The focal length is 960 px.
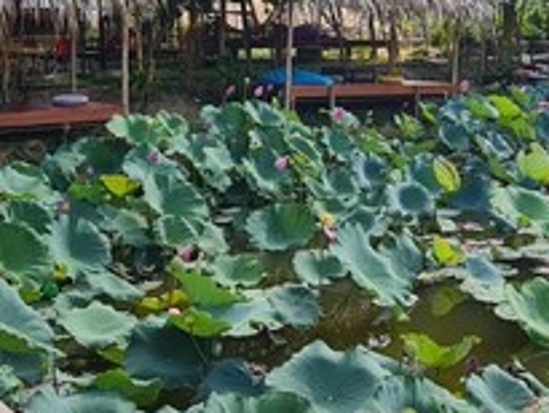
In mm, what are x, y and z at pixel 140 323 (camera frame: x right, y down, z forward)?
(-567, 498, 4158)

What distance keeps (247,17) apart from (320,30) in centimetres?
221

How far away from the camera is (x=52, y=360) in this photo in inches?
152

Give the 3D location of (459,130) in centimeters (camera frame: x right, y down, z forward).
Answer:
(200, -83, 1015)

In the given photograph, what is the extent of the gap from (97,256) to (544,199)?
120 inches

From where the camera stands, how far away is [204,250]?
5.74 metres

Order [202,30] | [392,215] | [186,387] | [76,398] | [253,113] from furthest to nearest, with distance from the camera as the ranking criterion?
[202,30], [253,113], [392,215], [186,387], [76,398]

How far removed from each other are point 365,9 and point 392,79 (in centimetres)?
191

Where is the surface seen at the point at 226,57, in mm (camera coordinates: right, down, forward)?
(-701, -2255, 14423)

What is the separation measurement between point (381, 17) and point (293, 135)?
16.9 feet

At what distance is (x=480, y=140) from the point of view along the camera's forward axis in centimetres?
942

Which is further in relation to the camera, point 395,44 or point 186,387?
point 395,44

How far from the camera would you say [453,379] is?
4.43 m

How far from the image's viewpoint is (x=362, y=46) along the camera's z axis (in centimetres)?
1605

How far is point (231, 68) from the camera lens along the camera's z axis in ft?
45.4

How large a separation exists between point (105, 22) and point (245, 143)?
4.95 m

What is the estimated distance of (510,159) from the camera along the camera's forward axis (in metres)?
9.15

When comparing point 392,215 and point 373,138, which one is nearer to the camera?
point 392,215

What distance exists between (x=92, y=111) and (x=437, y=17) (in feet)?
18.4

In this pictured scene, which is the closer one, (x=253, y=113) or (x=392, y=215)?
(x=392, y=215)

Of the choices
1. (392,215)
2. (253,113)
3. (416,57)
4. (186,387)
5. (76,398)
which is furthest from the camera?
(416,57)

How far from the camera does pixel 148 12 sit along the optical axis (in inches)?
424

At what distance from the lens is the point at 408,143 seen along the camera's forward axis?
34.0 feet
